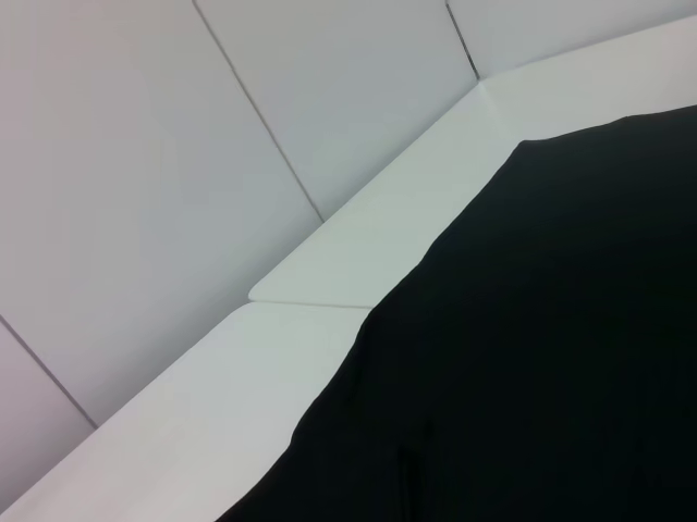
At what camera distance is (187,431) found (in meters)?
0.612

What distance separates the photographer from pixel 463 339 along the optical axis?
1.661 ft

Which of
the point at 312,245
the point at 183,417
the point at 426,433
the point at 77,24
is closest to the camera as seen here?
the point at 426,433

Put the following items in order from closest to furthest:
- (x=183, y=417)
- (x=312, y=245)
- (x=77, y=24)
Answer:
(x=183, y=417) → (x=77, y=24) → (x=312, y=245)

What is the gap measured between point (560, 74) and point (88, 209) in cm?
66.7

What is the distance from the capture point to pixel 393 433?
0.450 meters

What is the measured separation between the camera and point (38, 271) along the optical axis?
740 mm

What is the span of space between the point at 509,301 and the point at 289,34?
0.562 meters

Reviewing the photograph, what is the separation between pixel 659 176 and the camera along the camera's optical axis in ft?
1.869

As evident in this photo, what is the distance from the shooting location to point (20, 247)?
0.728 meters

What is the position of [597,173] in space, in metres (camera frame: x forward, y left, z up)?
(0.630, -0.230, 0.085)

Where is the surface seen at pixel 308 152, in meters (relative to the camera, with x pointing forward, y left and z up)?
(0.944, 0.066, 0.158)

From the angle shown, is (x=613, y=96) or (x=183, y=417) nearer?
(x=183, y=417)

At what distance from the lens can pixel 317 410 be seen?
1.709 feet

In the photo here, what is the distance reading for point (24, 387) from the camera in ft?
2.427

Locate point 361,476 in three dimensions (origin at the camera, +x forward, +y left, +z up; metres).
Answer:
(0.429, -0.004, -0.139)

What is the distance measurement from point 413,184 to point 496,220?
237 mm

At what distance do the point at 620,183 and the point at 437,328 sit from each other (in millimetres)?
218

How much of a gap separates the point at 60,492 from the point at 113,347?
0.195m

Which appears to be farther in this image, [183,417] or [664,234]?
[183,417]

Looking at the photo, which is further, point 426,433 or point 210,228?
point 210,228

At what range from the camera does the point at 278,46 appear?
90.2cm

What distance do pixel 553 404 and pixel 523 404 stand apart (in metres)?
0.020
